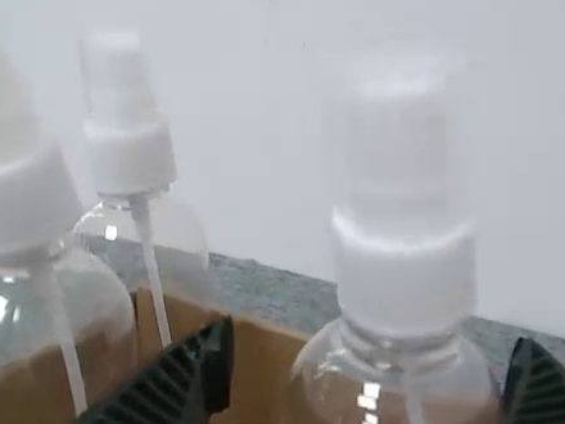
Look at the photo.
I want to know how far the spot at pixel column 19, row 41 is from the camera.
369 mm

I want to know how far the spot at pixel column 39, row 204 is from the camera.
116 mm

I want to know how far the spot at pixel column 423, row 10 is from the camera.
267 mm

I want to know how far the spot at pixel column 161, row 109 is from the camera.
342 mm

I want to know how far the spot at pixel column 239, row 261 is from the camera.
352 mm

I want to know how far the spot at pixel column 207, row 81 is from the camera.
325 mm

